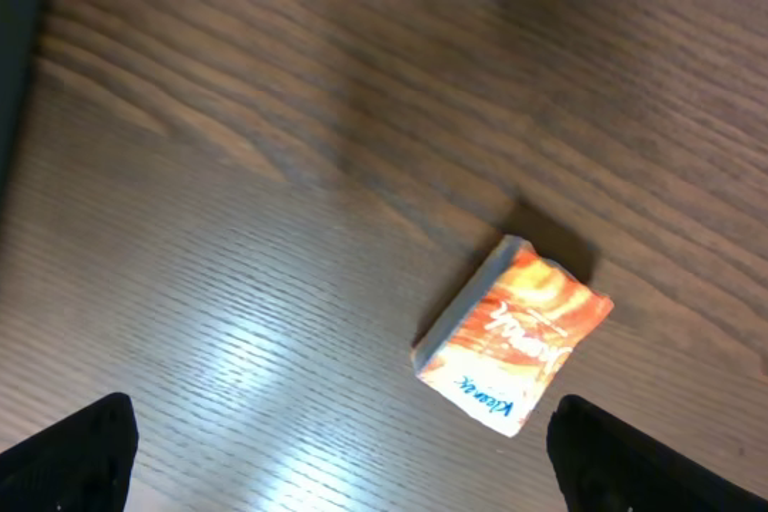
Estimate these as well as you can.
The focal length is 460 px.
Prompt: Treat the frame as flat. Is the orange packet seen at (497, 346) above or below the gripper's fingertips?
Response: above

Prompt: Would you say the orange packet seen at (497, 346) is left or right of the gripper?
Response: right

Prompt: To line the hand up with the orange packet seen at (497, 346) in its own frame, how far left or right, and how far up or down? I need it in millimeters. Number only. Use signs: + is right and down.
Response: 64, 43

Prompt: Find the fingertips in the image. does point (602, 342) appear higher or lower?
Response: higher

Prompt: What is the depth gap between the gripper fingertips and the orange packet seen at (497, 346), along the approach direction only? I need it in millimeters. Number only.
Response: 81

